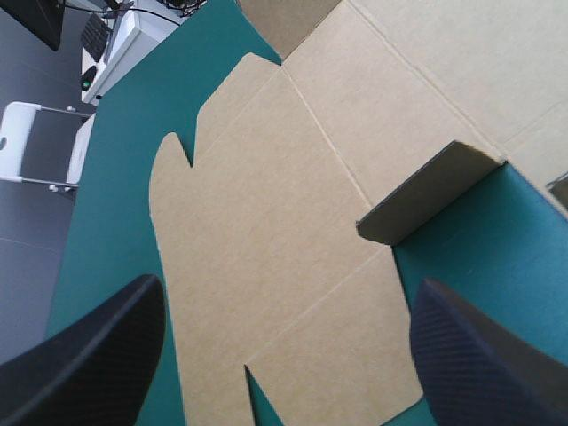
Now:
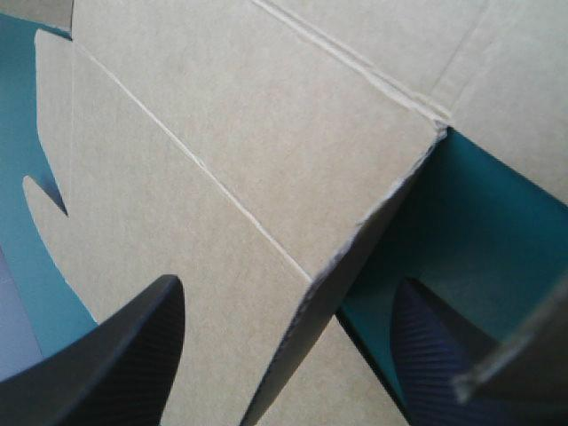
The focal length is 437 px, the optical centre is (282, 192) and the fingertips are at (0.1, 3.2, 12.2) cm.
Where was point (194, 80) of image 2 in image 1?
[360, 108]
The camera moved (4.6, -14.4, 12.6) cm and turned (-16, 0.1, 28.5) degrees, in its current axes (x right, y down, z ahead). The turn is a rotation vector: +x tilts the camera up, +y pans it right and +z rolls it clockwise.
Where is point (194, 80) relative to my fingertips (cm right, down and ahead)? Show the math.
Same point in image 1: (360, 108)
Lens distortion: small
With the camera's turn undone = (360, 108) rotated by (16, -0.1, -28.5) degrees = (281, -56)
Disparity in y = -56 - 80 = -136 px
Pixels from centre = -56 - 192 = -248 px
Depth = (focal length * move down - pixels from centre * move ahead) / disparity = (437 * (-14.4) - (-248) * 12.6) / (-136) = (-6292.8 - (-3124.8)) / (-136) = -3168 / (-136) = 23.3 cm
Right of the camera = (x - centre x) * depth / focal length = (194 - 282) * 23.3 / 437 = -4.7 cm
Down from the camera = (y - centre y) * depth / focal length = (80 - 192) * 23.3 / 437 = -6.0 cm
From the fingertips = (right, down, depth) - fingertips = (-4.7, -6.0, 23.3) - (0.1, 3.2, 12.2) = (-4.8, -9.2, 11.1) cm
Would the fingertips close on that exact spot? no
